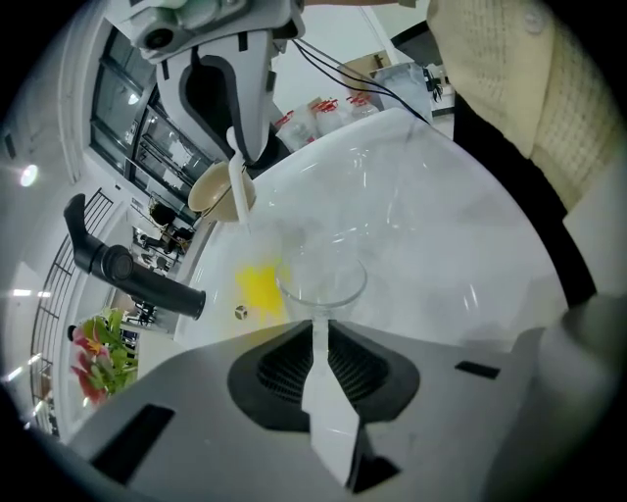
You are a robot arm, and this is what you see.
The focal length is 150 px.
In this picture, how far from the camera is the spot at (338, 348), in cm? Roughly 8.9 centimeters.
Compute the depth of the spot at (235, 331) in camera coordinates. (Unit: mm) Roughly 151 millimeters.
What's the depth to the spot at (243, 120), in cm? Roughly 8.0 centimeters.
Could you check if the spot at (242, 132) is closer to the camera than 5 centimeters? No.
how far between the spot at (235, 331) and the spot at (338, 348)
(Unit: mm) Roughly 131 millimeters.
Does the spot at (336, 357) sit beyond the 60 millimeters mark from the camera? Yes.
